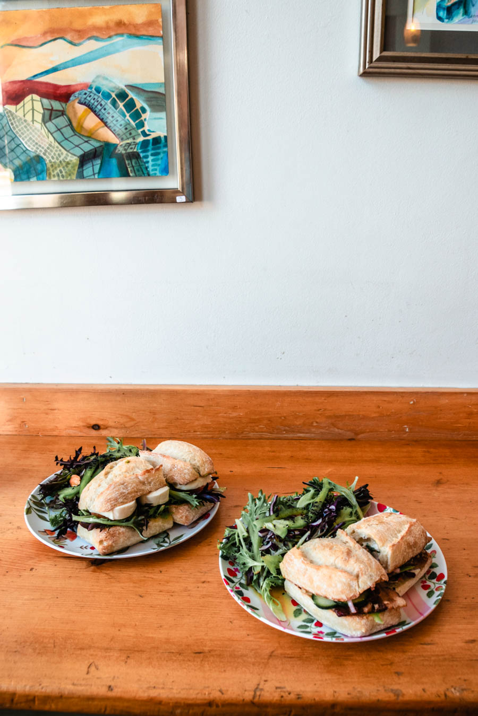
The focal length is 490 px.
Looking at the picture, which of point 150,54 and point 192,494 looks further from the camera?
point 150,54

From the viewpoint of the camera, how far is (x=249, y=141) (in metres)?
1.20

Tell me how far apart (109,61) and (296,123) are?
0.46 m

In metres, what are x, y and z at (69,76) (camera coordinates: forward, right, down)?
(1.17, -0.40, -0.67)

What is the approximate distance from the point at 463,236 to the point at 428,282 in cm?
14

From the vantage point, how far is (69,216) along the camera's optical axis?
1260 millimetres

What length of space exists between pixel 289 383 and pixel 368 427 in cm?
24

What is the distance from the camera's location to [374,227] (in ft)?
4.04

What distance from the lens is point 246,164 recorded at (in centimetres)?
121

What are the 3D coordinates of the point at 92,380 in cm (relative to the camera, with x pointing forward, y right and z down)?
(137, -41, 6)

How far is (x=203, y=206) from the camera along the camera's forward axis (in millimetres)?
1233

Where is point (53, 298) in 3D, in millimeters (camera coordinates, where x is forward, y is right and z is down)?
(1324, -498, -159)

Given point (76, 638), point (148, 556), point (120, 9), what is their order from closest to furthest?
point (76, 638), point (148, 556), point (120, 9)

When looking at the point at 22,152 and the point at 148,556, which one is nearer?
the point at 148,556

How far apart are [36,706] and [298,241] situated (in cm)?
105

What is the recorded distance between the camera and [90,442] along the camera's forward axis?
1304 mm

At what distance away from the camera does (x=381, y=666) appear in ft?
2.02

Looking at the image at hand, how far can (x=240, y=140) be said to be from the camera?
1.20 meters

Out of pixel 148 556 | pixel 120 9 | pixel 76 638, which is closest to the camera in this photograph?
pixel 76 638

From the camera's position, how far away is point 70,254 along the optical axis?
4.23 feet

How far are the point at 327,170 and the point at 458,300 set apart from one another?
1.55 ft

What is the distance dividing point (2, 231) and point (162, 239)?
428mm
